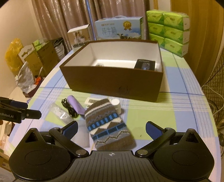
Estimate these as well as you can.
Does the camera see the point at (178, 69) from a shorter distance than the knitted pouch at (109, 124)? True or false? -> False
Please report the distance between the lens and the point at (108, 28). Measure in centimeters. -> 51.8
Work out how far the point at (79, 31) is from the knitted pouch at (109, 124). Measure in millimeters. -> 557
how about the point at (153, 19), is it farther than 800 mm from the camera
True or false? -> False
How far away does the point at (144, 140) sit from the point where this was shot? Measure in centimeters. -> 24.4
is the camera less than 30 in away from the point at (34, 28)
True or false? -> False
